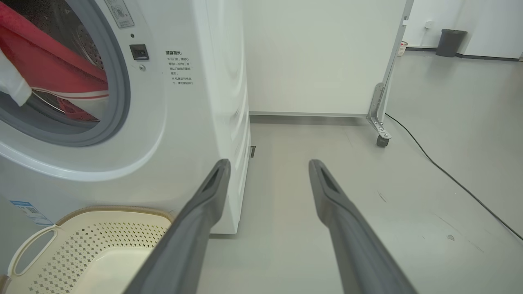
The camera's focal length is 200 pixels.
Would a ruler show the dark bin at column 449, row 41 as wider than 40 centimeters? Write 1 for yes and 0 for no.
0
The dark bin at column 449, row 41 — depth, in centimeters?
Its depth is about 204.3 centimeters.
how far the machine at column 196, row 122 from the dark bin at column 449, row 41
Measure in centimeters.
Looks like 300.3 centimeters.
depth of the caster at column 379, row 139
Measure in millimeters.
Somewhere near 852 millimeters.
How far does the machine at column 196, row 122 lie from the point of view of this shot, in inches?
Around 12.5 inches.
